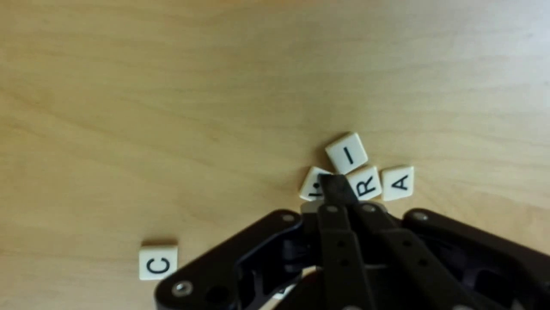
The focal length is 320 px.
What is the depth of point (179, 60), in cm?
14.0
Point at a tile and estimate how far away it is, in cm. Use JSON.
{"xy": [346, 153], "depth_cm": 17.1}
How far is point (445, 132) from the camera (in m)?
0.182
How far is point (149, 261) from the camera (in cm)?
16.4
